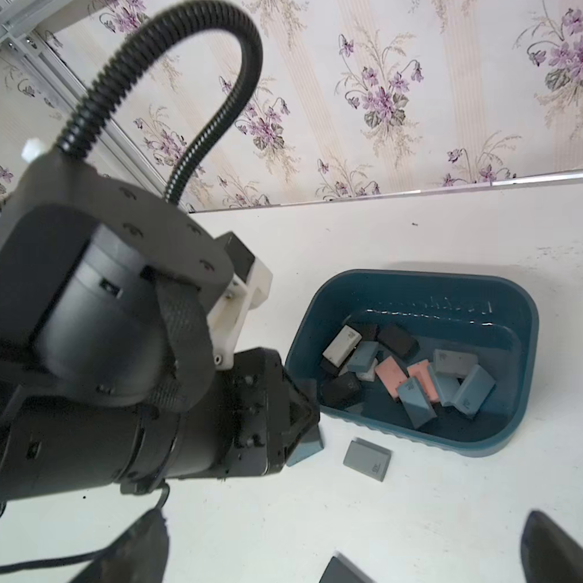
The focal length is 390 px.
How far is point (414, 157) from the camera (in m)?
0.586
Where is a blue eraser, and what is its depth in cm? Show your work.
Position in the image: (476, 387)
Endpoints: (460, 411), (486, 372)
Size in the image = sqrt((486 - 460)^2 + (411 - 372)^2) = 47 px
Real size: about 4.5 cm
Distance from the camera = focal length * real size / size in the image = 390 * 4.5 / 47 = 37.3 cm
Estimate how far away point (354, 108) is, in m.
0.559
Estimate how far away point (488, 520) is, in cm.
33.4
